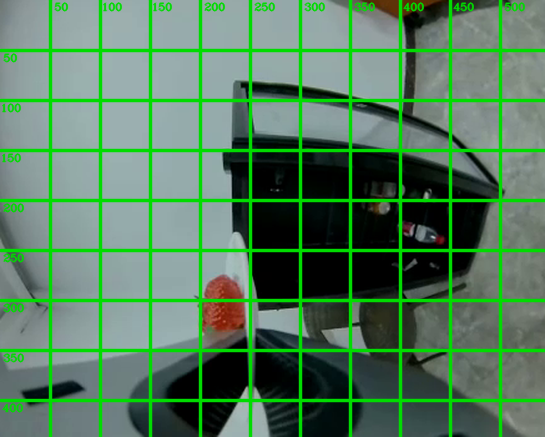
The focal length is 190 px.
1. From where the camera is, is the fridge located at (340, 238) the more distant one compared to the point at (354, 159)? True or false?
True.
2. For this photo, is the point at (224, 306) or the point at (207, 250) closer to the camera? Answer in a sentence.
Looking at the point at (224, 306) and the point at (207, 250), the camera sits closer to the point at (224, 306).
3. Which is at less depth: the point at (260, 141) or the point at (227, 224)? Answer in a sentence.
Out of the point at (260, 141) and the point at (227, 224), closest to the camera is the point at (260, 141).
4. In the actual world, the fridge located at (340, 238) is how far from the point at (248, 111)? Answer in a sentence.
distance from the fridge located at (340, 238) to the point at (248, 111) is roughly 0.619 m
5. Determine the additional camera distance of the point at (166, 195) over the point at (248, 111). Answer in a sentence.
With the point at (248, 111) set to zero depth, the point at (166, 195) sits at 0.425 m.
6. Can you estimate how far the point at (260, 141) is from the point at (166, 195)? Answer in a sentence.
The distance from the point at (166, 195) to the point at (260, 141) is 0.703 m.
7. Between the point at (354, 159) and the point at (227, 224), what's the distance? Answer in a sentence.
The segment joining the point at (354, 159) and the point at (227, 224) has a length of 0.713 m.
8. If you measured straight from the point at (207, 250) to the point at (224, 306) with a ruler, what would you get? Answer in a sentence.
The 3D distance between the point at (207, 250) and the point at (224, 306) comes to 0.896 m.
